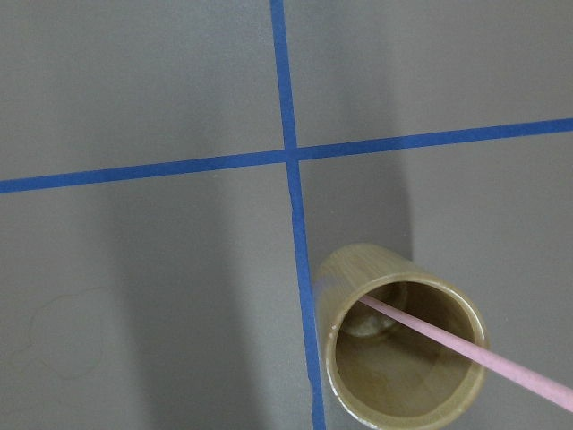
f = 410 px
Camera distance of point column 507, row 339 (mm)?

333 mm

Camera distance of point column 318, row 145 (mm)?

324 mm

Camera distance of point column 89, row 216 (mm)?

329 mm

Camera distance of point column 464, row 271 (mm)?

330 mm

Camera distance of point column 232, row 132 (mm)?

324 mm

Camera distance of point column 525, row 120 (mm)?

321 mm

